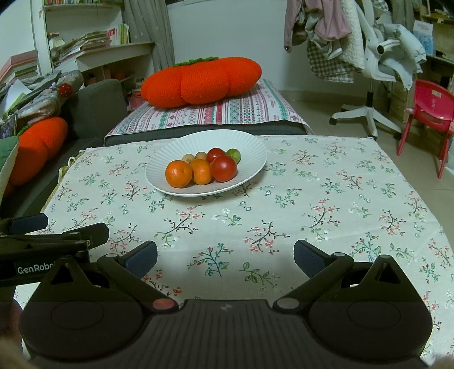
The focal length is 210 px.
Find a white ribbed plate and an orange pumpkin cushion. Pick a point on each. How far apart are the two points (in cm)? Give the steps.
White ribbed plate: pixel (254, 154), depth ≈ 36.4 cm
Orange pumpkin cushion: pixel (201, 81), depth ≈ 46.3 cm
Difference in the image plane ≈ 23.2 cm
Depth difference = 46.3 - 36.4 = 9.9 cm
Total distance = √(difference in the image plane² + depth difference²) = √(23.2² + 9.9²) = 25.2 cm
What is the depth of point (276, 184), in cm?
34.7
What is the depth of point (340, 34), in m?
0.67
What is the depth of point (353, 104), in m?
1.63
